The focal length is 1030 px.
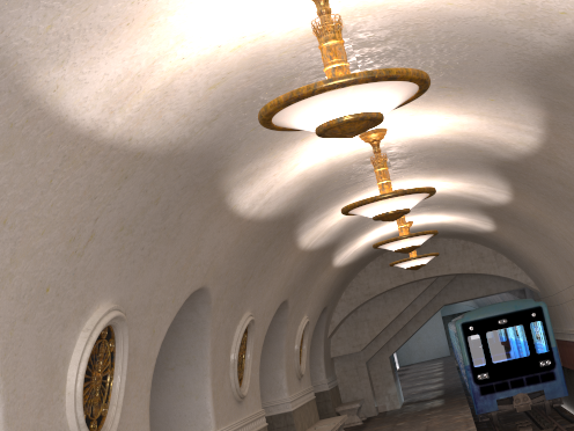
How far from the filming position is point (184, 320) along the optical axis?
12.1 meters

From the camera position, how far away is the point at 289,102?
218 inches

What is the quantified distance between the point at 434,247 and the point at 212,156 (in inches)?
662

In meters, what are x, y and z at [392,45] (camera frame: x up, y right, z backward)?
(1.26, 0.79, -7.66)

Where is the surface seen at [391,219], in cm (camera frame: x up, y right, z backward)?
(-4, 108, -1055)

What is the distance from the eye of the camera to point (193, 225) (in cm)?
962

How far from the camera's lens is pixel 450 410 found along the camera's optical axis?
74.6 feet

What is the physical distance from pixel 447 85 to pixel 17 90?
469 cm

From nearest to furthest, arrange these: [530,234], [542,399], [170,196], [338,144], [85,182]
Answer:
[85,182] → [170,196] → [338,144] → [530,234] → [542,399]

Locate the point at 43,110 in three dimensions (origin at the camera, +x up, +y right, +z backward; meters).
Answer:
(0.56, -1.31, -5.57)

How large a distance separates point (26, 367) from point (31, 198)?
1.40 meters

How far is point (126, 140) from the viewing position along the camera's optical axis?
6.83 meters

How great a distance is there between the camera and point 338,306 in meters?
25.0

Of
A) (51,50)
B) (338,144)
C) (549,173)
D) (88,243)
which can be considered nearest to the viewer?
(51,50)

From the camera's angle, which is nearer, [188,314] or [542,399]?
[188,314]

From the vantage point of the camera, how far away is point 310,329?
70.5 feet

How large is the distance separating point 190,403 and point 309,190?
2991 millimetres

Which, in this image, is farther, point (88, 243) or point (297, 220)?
point (297, 220)

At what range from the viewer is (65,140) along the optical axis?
6.07 metres

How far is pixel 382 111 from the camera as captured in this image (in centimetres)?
580

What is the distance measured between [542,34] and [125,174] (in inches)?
120

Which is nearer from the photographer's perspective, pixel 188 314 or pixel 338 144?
pixel 338 144

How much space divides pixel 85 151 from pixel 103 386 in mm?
3063
